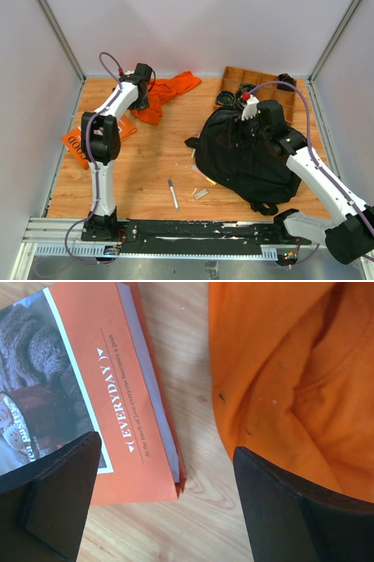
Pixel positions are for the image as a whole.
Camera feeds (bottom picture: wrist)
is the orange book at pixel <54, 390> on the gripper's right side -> No
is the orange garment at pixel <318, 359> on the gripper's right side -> Yes
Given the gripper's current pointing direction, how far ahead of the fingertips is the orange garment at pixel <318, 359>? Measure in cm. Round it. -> 4 cm
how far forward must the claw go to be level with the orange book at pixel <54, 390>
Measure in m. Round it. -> 0.07 m
